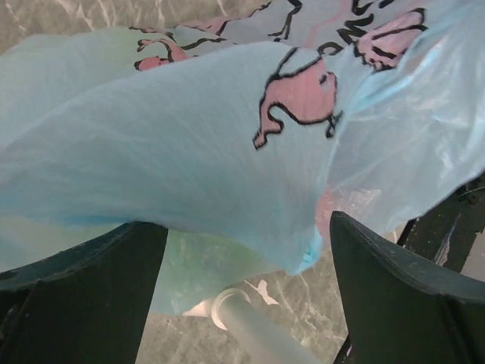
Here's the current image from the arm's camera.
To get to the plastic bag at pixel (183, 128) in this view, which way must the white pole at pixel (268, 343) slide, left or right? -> Left
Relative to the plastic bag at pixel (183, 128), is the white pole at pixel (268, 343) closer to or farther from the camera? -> Farther
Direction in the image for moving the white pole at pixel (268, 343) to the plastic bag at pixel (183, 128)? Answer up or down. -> Up
